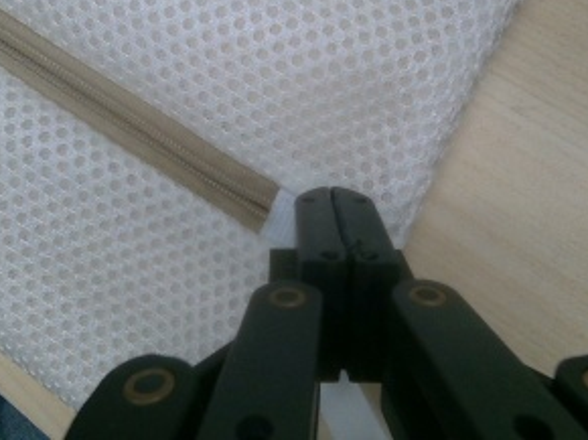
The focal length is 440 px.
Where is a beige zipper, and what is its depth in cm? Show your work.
Location: (108, 108)
Endpoints: (55, 101), (80, 62)
Size in the image = sqrt((80 - 55)^2 + (101 - 62)^2) = 46 px
True size ≈ 1.3 cm
Depth = focal length * true size / size in the image = 440 * 1.3 / 46 = 12.4 cm
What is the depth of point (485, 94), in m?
0.109
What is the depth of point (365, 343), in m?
0.075
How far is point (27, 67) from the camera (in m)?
0.129
